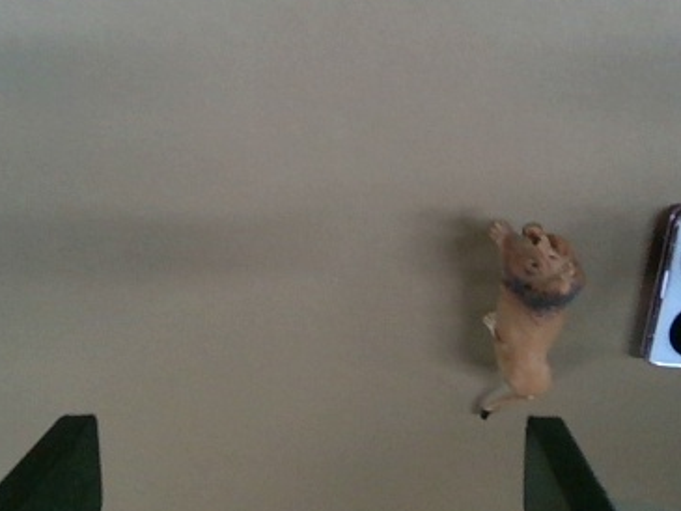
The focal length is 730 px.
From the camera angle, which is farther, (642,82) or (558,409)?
(558,409)

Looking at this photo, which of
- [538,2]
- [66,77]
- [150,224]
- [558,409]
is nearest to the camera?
[538,2]

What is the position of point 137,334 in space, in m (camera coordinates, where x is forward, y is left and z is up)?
(0.404, 0.111, -0.043)

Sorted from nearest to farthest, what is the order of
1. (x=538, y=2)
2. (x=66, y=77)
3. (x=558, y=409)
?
(x=538, y=2) < (x=66, y=77) < (x=558, y=409)

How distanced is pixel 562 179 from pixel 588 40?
7.0 cm

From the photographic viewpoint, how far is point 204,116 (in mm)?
360

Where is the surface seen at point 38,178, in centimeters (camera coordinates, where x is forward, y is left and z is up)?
(37.6, 15.7, 4.0)

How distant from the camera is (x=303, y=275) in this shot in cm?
38.7

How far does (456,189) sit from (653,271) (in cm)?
11.5

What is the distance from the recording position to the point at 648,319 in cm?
38.1

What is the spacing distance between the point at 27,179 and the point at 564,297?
27.6cm

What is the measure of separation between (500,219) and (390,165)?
0.064 m

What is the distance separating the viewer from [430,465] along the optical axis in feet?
1.391

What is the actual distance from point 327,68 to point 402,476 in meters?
0.236

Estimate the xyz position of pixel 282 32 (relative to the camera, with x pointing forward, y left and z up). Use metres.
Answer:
(0.344, 0.028, 0.108)

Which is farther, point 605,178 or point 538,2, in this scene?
point 605,178

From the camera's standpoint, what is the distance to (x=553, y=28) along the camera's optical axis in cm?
33.7

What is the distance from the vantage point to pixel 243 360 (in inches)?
15.99

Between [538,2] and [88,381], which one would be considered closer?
[538,2]

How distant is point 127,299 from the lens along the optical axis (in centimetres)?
39.7

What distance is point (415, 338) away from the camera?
397 millimetres

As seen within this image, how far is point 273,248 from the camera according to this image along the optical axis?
383mm

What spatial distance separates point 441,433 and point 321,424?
0.068 metres
